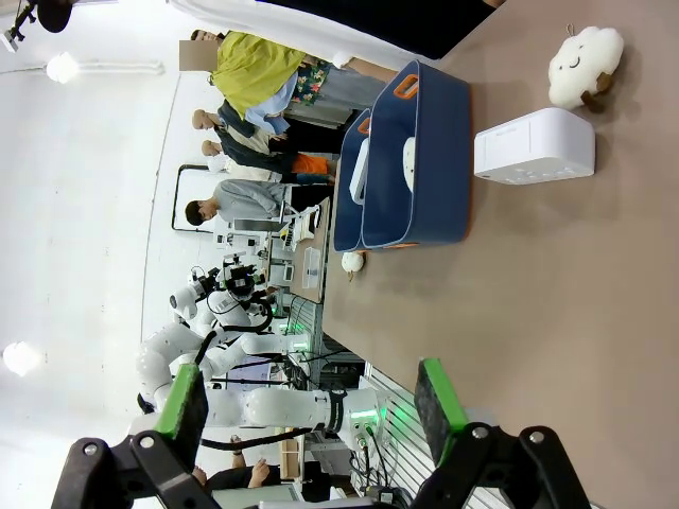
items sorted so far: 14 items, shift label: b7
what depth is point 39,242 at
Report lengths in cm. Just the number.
402.7
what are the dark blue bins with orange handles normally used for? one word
storage
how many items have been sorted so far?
14 items
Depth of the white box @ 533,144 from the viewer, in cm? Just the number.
29.8
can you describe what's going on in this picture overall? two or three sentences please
the view is turned sideways and shows a tan tabletop with a smiling white plush toy, a white box-shaped item and dark blue bins with orange handles. white robot arms and several people are in the bright room behind it. black and green gripper fingers poke in at the edge of the frame.
